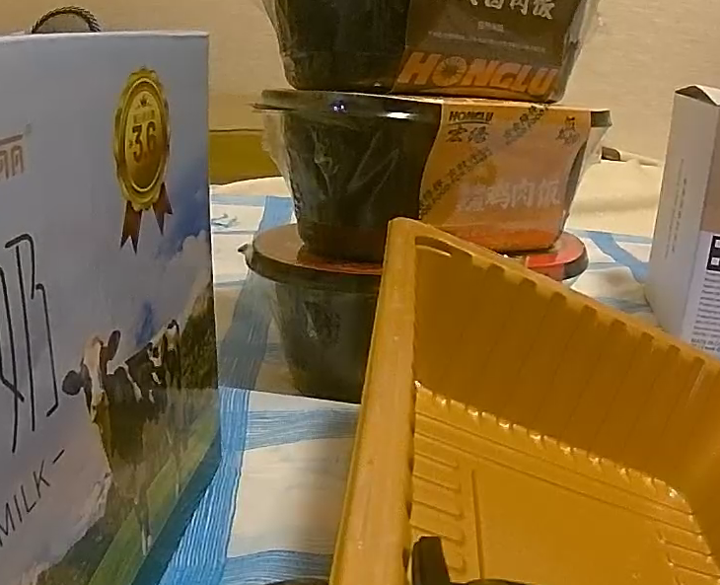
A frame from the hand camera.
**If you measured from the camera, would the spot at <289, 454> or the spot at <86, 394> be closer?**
The spot at <86, 394>, it seems.

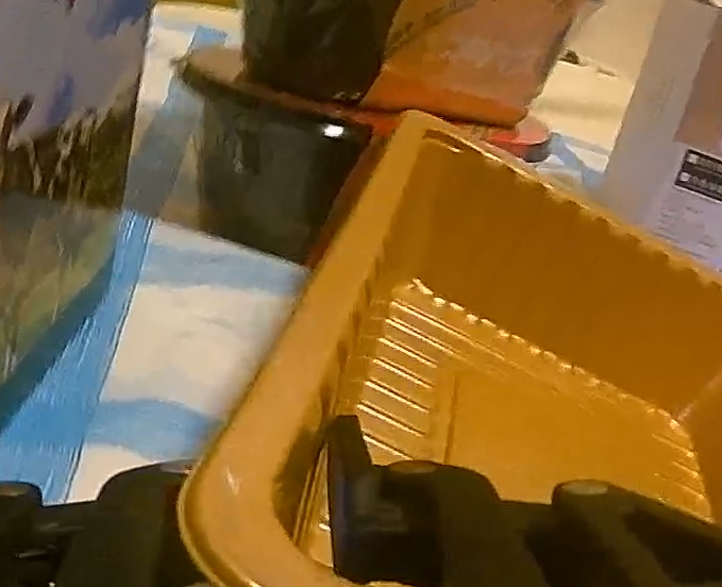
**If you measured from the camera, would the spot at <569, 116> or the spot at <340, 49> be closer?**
The spot at <340, 49>, it seems.

